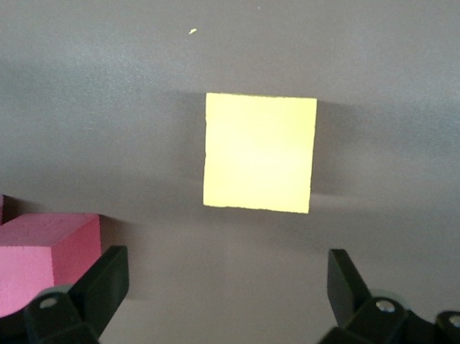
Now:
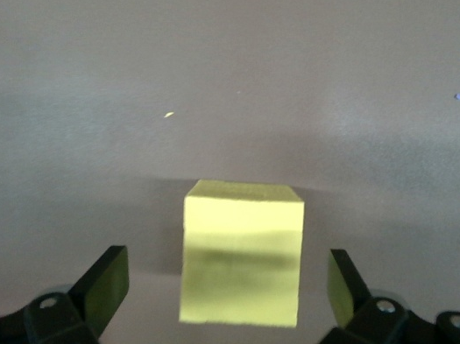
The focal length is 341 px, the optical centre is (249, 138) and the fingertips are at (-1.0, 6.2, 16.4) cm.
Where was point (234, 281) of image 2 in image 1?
[251, 173]
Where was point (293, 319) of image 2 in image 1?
[305, 206]
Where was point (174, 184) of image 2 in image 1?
[199, 97]
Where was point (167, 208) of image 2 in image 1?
[192, 119]
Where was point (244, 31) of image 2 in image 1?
out of view
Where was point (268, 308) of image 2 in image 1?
[282, 198]
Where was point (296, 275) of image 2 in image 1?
[309, 168]
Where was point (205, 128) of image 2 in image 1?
[227, 43]
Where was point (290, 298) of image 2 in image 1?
[303, 188]
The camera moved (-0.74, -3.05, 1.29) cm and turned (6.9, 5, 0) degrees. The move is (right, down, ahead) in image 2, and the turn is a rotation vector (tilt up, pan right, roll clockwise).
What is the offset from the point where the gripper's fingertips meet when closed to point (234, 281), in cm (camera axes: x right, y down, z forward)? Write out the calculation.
Same point in image 1: (251, 173)
Lens distortion: small
With the camera's turn undone = (251, 173) rotated by (-6.9, -5, 0) degrees = (221, 215)
Parallax in y = 215 - 281 = -66 px
Pixels from centre = 215 - 138 = 77 px
Depth = (focal length · move down - pixels from centre · move ahead) / parallax = (341 · (-3.05) - 77 · 1.29) / (-66) = (-1040.05 - 99.33) / (-66) = -1139.38 / (-66) = 17.3 cm
Right of the camera = (x - centre x) · depth / focal length = (234 - 249) · 17.3 / 341 = -0.8 cm
Down from the camera = (y - centre y) · depth / focal length = (281 - 138) · 17.3 / 341 = 7.3 cm
From the fingertips = (right, down, depth) - fingertips = (-0.8, 7.3, 17.3) - (-1.0, 6.2, 16.4) = (0.2, 1.1, 0.9) cm
Is that point where the fingertips would close? maybe
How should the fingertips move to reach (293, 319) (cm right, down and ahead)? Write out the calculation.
Same point in image 1: (305, 206)
Lens distortion: small
With the camera's turn undone = (305, 206) rotated by (-6.9, -5, 0) degrees = (276, 249)
Parallax in y = 249 - 319 = -70 px
Pixels from centre = 249 - 138 = 111 px
Depth = (focal length · move down - pixels from centre · move ahead) / parallax = (341 · (-3.05) - 111 · 1.29) / (-70) = (-1040.05 - 143.19) / (-70) = -1183.24 / (-70) = 16.9 cm
Right of the camera = (x - centre x) · depth / focal length = (293 - 249) · 16.9 / 341 = 2.2 cm
Down from the camera = (y - centre y) · depth / focal length = (319 - 138) · 16.9 / 341 = 9.0 cm
From the fingertips = (right, down, depth) - fingertips = (2.2, 9.0, 16.9) - (-1.0, 6.2, 16.4) = (3.2, 2.8, 0.5) cm
Is that point where the fingertips would close? no
